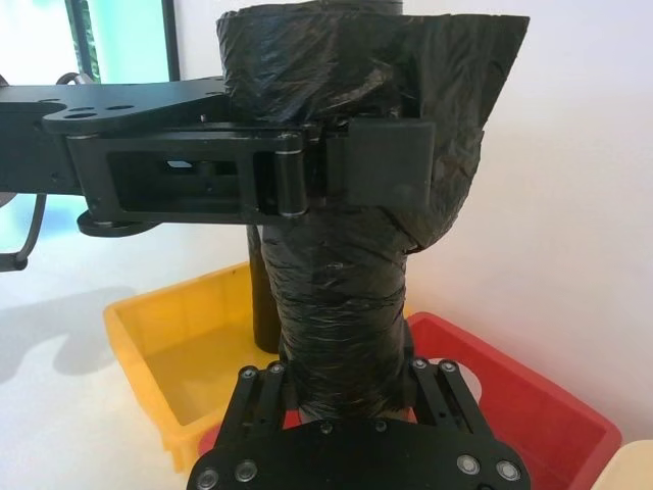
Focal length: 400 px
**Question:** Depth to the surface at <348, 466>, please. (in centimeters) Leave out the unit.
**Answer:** 10.0

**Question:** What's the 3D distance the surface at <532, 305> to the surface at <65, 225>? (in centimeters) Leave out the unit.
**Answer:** 66.9

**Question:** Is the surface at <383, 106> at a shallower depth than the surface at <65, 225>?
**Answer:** Yes

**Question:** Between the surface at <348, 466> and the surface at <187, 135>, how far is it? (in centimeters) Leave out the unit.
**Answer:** 8.8

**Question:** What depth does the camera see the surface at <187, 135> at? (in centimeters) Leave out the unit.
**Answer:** 8.6

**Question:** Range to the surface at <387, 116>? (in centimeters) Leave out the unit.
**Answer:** 9.1

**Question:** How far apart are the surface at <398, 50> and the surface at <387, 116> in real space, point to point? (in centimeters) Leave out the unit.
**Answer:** 1.4

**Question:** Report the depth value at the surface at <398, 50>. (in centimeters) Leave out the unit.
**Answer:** 8.4

